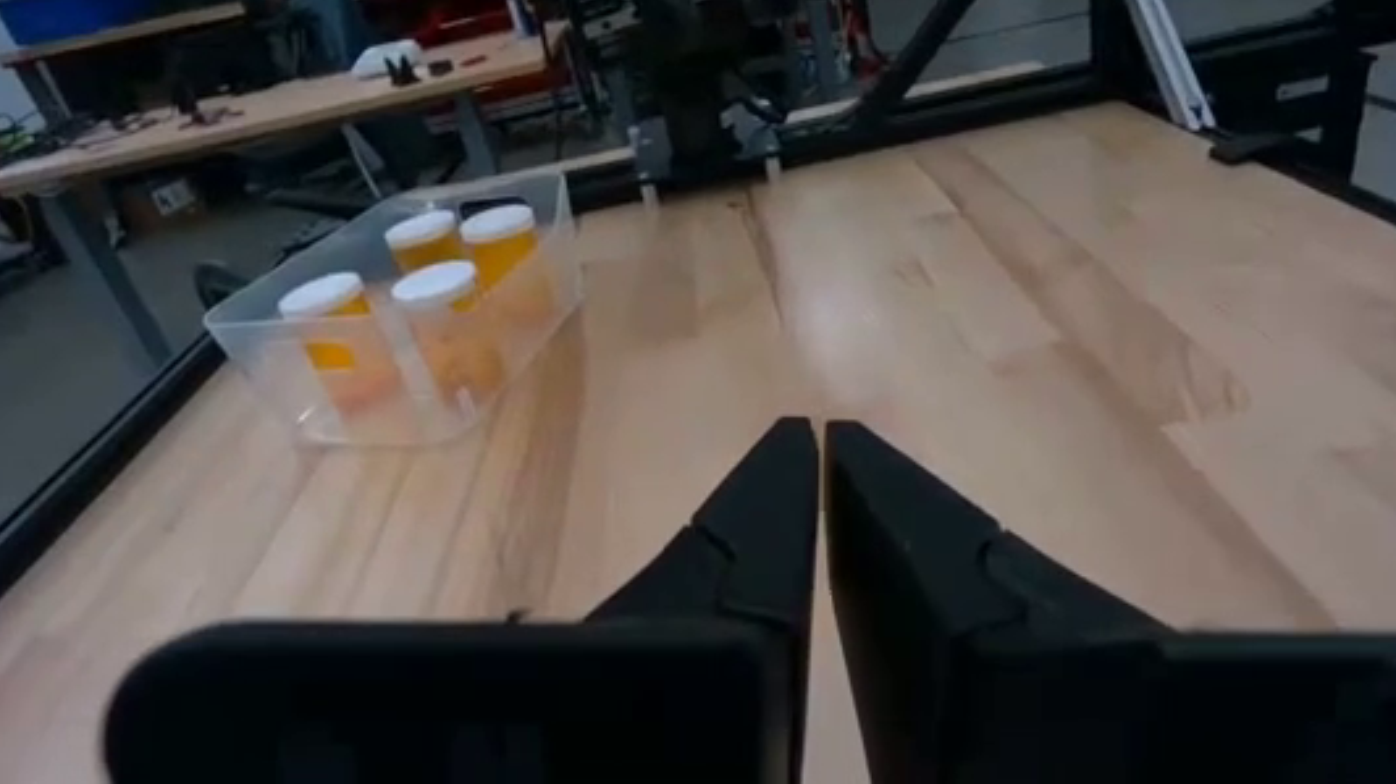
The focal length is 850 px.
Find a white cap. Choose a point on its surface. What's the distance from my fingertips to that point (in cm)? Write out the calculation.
Where the fingertips would meet: pixel (832, 468), depth: about 11.0 cm
White cap: pixel (324, 294), depth: about 47.1 cm
Ahead = object depth - fingertip depth = 47.1 - 11.0 = 36.1 cm
Right of the fingertips: about -24.9 cm
Down from the fingertips: about -3.3 cm
Distance = sqrt(ahead^2 + right^2 + down^2) = sqrt(36.1^2 + (-24.9)^2 + (-3.3)^2) = 44.0 cm
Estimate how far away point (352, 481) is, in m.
0.42
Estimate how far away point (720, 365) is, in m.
0.46
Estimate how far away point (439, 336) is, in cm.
43.3
